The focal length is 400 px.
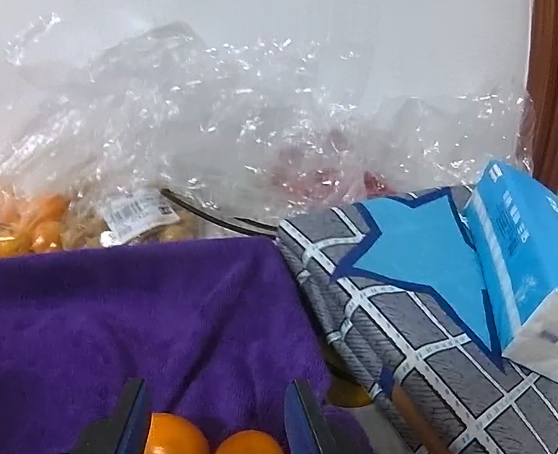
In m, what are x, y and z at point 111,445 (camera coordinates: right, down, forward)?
(-0.036, 0.047, 0.072)

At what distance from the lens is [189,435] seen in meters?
0.143

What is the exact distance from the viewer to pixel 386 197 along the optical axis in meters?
0.292

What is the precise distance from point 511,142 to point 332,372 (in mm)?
354

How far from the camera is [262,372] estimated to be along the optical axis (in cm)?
19.7

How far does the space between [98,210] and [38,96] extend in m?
0.148

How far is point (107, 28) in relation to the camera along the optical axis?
323 mm

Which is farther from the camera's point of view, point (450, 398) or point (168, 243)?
point (168, 243)

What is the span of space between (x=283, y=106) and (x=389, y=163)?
0.113 m

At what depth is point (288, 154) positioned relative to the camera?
0.352 metres

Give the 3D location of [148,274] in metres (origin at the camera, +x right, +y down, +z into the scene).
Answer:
(-0.084, 0.029, 0.244)

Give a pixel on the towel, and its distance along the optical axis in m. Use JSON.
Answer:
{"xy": [81, 339], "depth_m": 0.212}

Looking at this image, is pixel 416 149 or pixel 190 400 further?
pixel 416 149

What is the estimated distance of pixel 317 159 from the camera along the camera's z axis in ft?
1.152

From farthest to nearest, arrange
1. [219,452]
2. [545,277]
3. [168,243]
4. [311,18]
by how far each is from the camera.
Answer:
1. [311,18]
2. [168,243]
3. [545,277]
4. [219,452]

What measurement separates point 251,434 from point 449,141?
36.2 cm

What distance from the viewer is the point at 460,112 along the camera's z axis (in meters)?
0.412

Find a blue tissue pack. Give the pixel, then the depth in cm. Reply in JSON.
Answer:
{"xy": [546, 268], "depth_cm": 17.6}

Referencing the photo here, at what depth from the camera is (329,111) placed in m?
0.360
